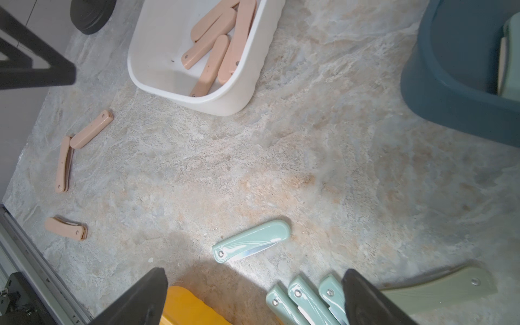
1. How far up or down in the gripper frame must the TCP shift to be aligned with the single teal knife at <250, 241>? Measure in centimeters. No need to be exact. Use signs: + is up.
-8
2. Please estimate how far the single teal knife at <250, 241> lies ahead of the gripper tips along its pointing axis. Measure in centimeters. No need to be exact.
9
